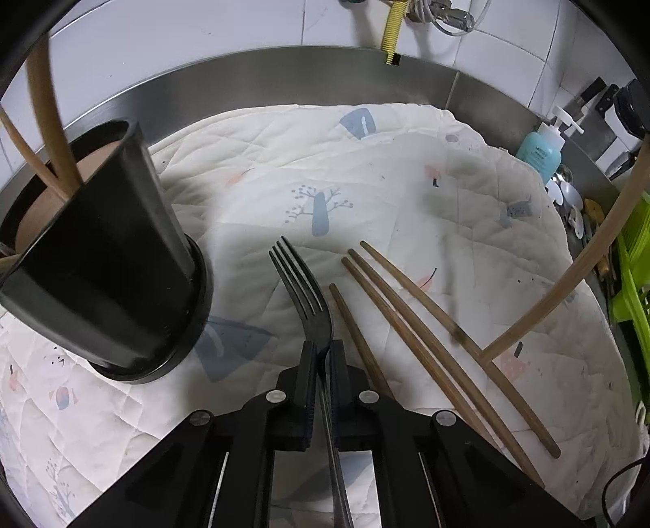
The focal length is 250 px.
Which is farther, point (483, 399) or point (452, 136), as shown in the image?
point (452, 136)

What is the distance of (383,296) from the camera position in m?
0.157

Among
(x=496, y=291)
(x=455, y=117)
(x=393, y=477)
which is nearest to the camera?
(x=393, y=477)

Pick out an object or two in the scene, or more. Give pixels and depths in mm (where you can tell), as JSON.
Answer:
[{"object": "white quilted cloth", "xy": [366, 171], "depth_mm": 221}, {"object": "steel backsplash", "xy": [284, 81], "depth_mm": 190}, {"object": "black utensil holder", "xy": [110, 276], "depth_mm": 66}, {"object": "steel fork", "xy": [303, 288], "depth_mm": 147}, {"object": "green rack", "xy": [634, 284]}]

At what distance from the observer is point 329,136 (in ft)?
0.752

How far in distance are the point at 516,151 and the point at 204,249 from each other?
0.468 m

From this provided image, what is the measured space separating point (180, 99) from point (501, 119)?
45.9 centimetres

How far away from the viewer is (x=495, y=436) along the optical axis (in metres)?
0.108

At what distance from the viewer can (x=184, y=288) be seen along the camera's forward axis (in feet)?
0.392

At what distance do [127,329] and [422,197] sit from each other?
241mm

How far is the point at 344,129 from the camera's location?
0.234m

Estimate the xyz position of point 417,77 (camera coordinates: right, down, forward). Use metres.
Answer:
(0.138, -0.307, 0.263)

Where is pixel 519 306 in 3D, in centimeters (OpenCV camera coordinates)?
(15.9, 2.0, 15.9)

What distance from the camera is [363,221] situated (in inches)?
7.38

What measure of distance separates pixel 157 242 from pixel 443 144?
33.5 centimetres

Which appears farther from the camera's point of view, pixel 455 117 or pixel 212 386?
pixel 455 117

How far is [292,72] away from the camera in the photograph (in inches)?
7.25

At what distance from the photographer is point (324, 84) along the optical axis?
8.45 inches
